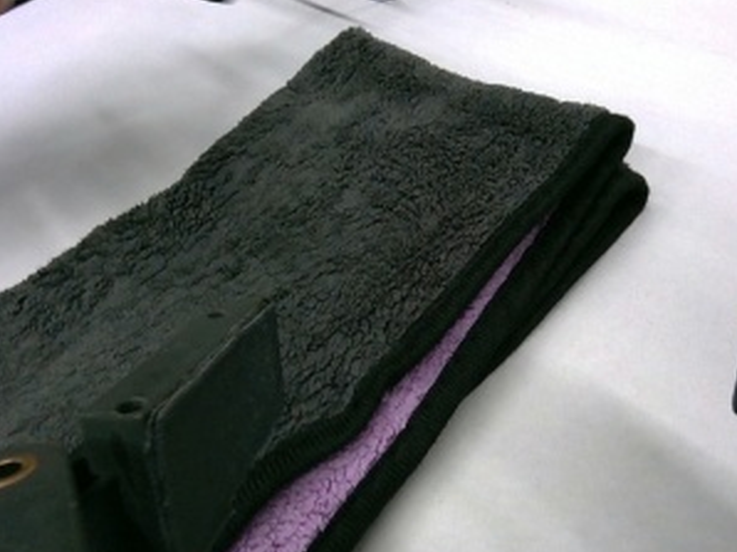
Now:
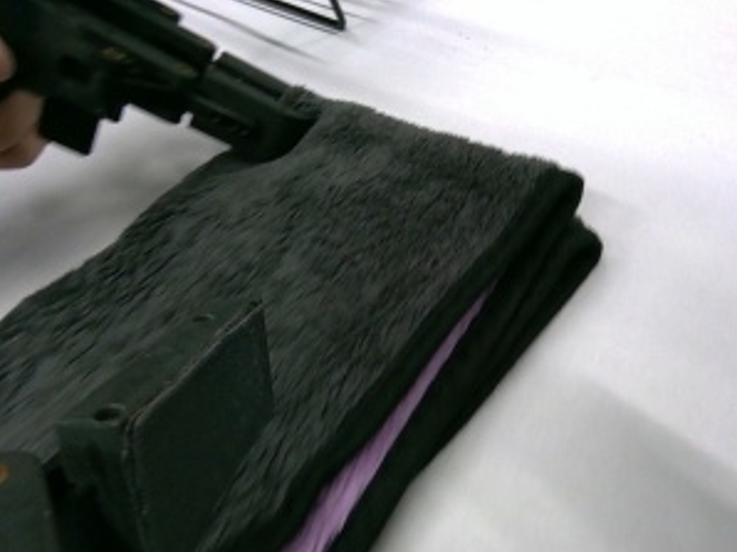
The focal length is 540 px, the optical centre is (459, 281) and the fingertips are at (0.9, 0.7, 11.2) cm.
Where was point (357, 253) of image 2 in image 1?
[415, 189]
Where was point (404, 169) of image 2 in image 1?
[458, 117]
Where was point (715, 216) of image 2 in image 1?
out of view
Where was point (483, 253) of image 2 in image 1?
[537, 188]
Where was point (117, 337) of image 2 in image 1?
[184, 264]
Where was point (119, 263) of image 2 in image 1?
[186, 197]
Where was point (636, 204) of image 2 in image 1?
[681, 155]
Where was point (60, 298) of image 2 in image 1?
[129, 228]
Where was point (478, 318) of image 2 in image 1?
[533, 245]
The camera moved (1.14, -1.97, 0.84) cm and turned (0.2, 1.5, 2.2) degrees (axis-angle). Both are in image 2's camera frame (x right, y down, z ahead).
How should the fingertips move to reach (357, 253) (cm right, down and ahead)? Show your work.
In image 1: (415, 189)
Lens distortion: small
Corrected for the turn = (415, 189) rotated by (-0.2, -1.5, -2.2) degrees = (397, 193)
Parallax in y = 193 - 253 = -60 px
Pixels from centre = 193 - 281 = -88 px
Depth = (focal length · move down - pixels from centre · move ahead) / parallax = (540 · (-1.97) - (-88) · 0.84) / (-60) = (-1063.8 - (-73.92)) / (-60) = -989.88 / (-60) = 16.5 cm
Right of the camera = (x - centre x) · depth / focal length = (357 - 459) · 16.5 / 540 = -3.1 cm
Down from the camera = (y - centre y) · depth / focal length = (253 - 281) · 16.5 / 540 = -0.9 cm
From the fingertips = (right, down, depth) - fingertips = (-3.1, -0.9, 16.5) - (0.9, 0.7, 11.2) = (-4.0, -1.6, 5.3) cm
Between the fingers? no
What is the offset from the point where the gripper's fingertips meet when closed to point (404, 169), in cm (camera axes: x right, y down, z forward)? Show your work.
In image 1: (458, 117)
Lens distortion: small
Corrected for the turn = (458, 117) rotated by (-0.2, -1.5, -2.2) degrees = (438, 119)
Parallax in y = 119 - 169 = -50 px
Pixels from centre = 119 - 281 = -162 px
Depth = (focal length · move down - pixels from centre · move ahead) / parallax = (540 · (-1.97) - (-162) · 0.84) / (-50) = (-1063.8 - (-136.08)) / (-50) = -927.72 / (-50) = 18.6 cm
Right of the camera = (x - centre x) · depth / focal length = (404 - 459) · 18.6 / 540 = -1.9 cm
Down from the camera = (y - centre y) · depth / focal length = (169 - 281) · 18.6 / 540 = -3.9 cm
From the fingertips = (right, down, depth) - fingertips = (-1.9, -3.9, 18.6) - (0.9, 0.7, 11.2) = (-2.8, -4.6, 7.4) cm
Between the fingers? no
